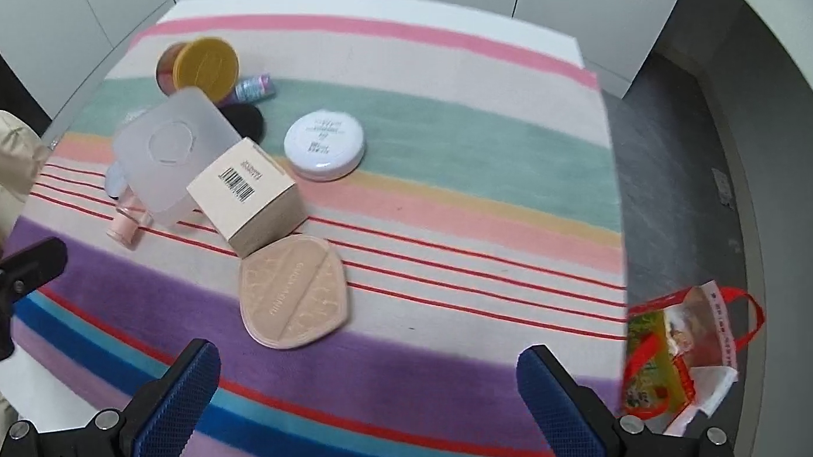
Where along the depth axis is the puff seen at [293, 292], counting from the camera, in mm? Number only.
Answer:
197
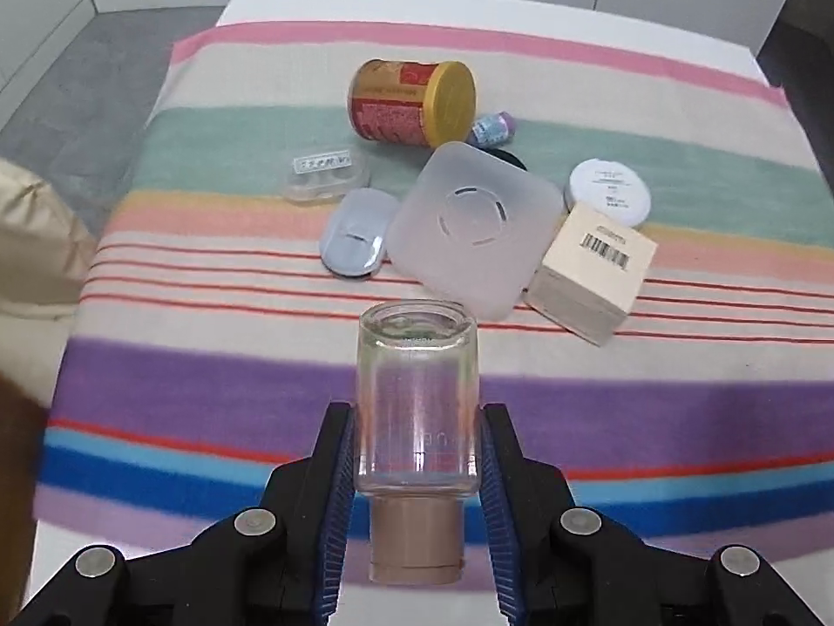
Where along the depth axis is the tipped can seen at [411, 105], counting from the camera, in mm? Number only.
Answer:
294
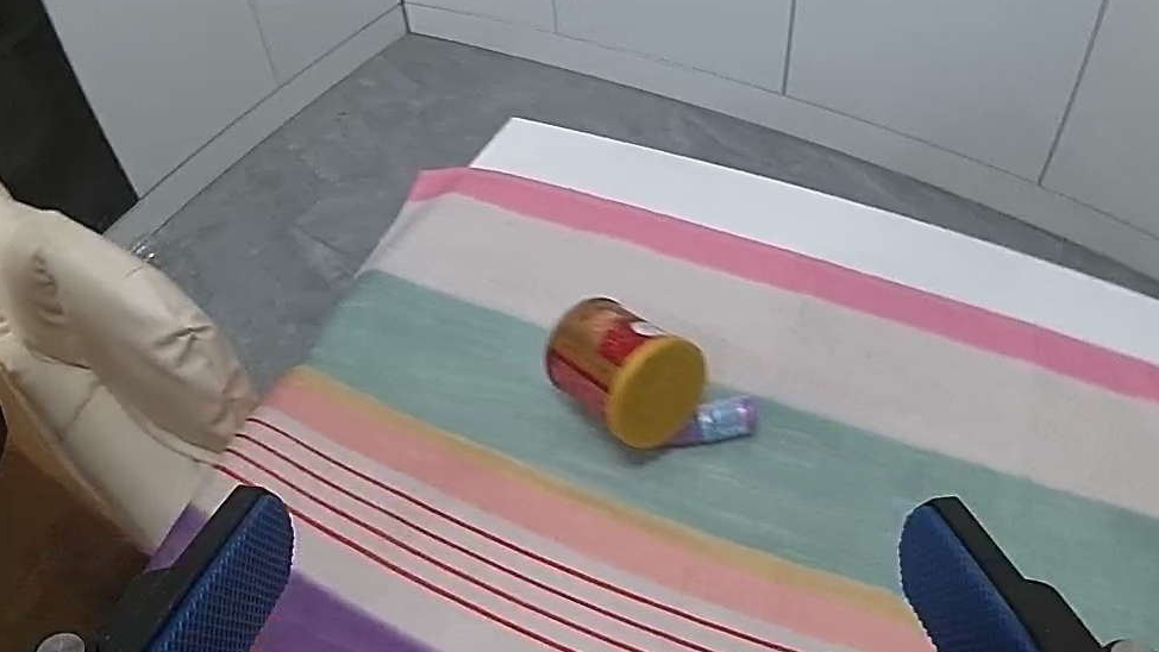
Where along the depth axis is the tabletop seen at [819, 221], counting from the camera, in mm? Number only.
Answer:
476
